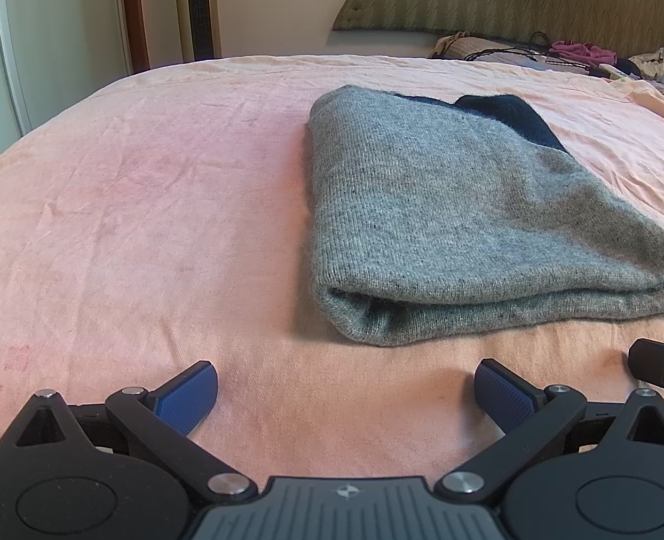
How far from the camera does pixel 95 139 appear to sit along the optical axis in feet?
1.152

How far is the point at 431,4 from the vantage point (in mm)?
1144

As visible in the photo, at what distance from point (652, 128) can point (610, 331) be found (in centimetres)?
47.0

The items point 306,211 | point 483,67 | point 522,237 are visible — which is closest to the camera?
point 522,237

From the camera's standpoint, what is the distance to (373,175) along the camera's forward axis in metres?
0.186

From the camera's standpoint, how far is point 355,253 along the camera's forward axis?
0.145m

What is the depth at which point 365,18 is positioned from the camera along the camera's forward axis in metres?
1.186

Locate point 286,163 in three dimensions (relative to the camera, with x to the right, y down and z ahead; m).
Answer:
(-0.033, -0.077, 0.281)

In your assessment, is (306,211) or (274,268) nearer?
(274,268)

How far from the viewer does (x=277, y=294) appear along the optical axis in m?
0.176

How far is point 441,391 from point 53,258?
0.222m

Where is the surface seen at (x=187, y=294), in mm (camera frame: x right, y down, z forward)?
(-67, 11, 176)

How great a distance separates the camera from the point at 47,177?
0.951 feet

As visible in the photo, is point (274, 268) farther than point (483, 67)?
No

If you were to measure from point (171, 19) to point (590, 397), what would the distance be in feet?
5.130

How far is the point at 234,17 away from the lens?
1.171 metres

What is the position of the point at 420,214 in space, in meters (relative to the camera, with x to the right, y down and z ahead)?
(0.040, -0.025, 0.176)

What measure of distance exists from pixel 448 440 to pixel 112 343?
0.139m

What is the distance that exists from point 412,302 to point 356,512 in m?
0.098

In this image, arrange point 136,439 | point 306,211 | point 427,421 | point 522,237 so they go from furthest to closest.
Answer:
point 306,211
point 522,237
point 427,421
point 136,439

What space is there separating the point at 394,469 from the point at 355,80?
47.3 centimetres

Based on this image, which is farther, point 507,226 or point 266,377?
point 507,226

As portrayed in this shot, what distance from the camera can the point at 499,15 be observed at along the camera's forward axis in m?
1.154
